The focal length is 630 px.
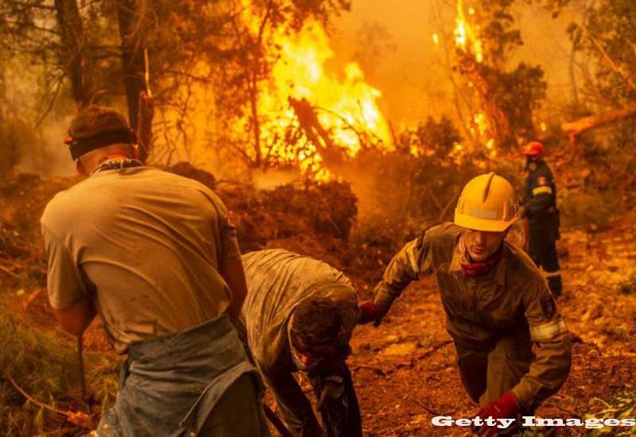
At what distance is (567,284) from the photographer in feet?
28.0

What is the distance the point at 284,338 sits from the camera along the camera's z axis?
314 cm

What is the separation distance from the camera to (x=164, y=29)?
11.5 meters

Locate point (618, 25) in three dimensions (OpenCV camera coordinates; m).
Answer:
(6.77, -4.36, 14.11)

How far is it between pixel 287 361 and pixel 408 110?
1038 inches

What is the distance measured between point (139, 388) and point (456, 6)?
21701mm

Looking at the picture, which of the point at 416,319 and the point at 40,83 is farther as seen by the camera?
the point at 40,83

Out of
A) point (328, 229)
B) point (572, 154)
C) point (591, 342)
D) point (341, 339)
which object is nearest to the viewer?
point (341, 339)

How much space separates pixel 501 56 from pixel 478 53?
0.70m

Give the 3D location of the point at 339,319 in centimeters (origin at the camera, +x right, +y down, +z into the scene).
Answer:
(10, 48, 298)

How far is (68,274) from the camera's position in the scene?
8.18 ft

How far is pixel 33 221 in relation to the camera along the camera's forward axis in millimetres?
10203

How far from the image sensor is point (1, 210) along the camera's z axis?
34.4ft

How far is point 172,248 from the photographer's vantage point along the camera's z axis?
253 centimetres

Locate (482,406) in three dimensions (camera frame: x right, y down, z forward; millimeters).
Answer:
(1011, 1152, 3842)

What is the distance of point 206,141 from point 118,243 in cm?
1187

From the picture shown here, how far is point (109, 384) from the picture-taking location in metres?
5.38

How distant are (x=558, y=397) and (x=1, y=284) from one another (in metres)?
6.98

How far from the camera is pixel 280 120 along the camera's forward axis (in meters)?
13.2

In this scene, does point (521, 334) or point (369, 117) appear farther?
point (369, 117)

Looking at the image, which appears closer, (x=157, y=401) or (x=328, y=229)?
(x=157, y=401)

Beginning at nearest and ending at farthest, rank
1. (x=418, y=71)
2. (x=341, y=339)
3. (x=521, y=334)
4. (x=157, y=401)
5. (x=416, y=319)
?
(x=157, y=401) < (x=341, y=339) < (x=521, y=334) < (x=416, y=319) < (x=418, y=71)

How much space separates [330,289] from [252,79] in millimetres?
10719
